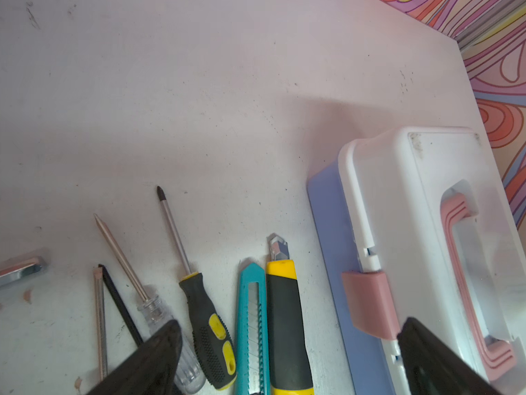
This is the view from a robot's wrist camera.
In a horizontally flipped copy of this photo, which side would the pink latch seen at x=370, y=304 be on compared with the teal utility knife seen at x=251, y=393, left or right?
left
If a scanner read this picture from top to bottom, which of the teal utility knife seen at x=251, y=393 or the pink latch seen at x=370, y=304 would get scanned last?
the teal utility knife
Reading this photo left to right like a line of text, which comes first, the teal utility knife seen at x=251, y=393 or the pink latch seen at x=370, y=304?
the teal utility knife
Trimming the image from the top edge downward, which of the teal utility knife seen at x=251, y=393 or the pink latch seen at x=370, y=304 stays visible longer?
the teal utility knife
